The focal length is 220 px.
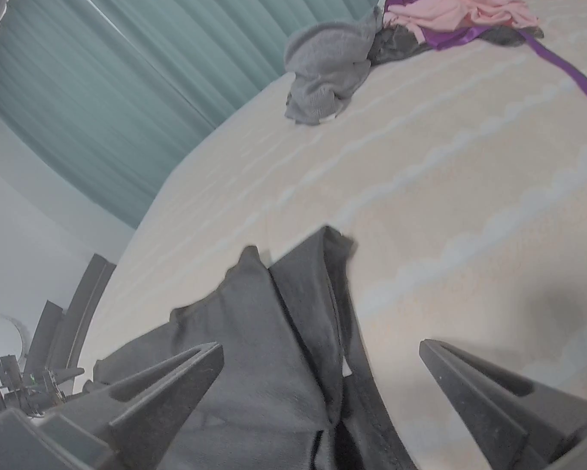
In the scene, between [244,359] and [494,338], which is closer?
[494,338]

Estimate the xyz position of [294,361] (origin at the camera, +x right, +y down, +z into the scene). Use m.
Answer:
(0.000, 0.076, 0.123)

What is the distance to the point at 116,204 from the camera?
213.3 cm

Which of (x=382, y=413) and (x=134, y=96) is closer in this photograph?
(x=382, y=413)

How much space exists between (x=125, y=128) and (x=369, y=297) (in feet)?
7.226

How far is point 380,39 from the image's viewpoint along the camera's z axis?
304 mm

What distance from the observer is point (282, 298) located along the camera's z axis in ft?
0.511

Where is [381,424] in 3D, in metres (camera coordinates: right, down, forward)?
(0.040, 0.091, 0.081)

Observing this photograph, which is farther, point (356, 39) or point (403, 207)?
point (356, 39)

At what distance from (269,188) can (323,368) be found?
0.225 m

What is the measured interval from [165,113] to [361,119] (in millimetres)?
1797

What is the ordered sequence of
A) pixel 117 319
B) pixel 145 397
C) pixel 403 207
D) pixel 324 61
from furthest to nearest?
pixel 117 319
pixel 324 61
pixel 403 207
pixel 145 397

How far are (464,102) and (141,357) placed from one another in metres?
0.485

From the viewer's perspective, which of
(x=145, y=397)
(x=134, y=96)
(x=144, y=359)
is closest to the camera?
(x=145, y=397)

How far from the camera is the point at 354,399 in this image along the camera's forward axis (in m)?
0.094

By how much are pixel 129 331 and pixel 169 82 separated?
165.0 centimetres

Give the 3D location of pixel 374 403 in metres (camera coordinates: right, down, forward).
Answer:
(0.038, 0.083, 0.089)

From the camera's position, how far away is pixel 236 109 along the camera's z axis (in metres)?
1.469

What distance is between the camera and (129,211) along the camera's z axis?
2220mm

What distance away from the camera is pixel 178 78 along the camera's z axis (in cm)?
127.3

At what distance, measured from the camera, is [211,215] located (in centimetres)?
37.4

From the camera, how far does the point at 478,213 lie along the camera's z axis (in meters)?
0.105

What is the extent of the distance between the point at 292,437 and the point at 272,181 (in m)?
0.267
